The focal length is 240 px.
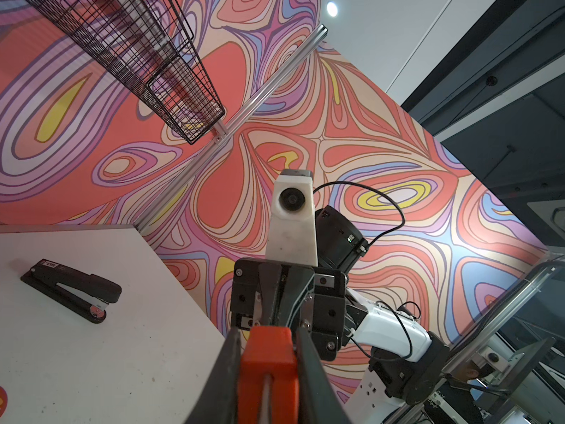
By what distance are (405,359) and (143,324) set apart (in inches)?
21.43

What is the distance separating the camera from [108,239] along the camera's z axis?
63.7 centimetres

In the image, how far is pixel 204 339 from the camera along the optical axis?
681mm

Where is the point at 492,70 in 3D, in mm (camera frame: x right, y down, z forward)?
(2127, -1351, 2570)

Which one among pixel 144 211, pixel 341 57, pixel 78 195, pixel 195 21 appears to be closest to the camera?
pixel 195 21

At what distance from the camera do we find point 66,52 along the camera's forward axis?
0.34 meters

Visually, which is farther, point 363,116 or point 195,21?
point 363,116

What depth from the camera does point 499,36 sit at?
7.326 feet

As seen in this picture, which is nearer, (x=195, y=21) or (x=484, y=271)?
(x=195, y=21)

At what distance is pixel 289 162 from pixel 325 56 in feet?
1.29

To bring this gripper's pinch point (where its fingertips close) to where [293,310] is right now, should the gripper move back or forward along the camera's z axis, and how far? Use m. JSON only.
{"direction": "forward", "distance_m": 0.070}

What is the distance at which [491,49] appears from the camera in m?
2.35

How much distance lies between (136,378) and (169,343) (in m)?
0.13

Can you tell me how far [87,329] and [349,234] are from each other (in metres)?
0.50

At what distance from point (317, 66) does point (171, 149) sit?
59.1 cm

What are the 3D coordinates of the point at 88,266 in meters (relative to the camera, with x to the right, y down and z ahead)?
(-0.448, 0.118, 0.512)

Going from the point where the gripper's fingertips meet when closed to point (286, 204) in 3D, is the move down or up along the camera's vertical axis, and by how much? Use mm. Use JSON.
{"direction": "up", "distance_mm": 56}

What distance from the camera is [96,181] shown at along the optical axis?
0.56 meters

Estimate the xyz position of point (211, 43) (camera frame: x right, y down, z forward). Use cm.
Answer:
(-17.2, -37.8, 55.0)

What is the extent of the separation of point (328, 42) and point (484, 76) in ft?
8.98

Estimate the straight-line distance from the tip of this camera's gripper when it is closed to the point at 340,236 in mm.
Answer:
204

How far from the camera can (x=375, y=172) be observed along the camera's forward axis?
83.4 centimetres

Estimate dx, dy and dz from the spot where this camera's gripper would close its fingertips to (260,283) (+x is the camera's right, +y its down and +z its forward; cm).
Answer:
(-0.9, 0.1, 8.8)

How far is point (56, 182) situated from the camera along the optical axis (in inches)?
18.62

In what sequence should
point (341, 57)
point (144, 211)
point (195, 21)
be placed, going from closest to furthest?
1. point (195, 21)
2. point (144, 211)
3. point (341, 57)

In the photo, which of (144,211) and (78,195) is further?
(144,211)

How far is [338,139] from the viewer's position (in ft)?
2.78
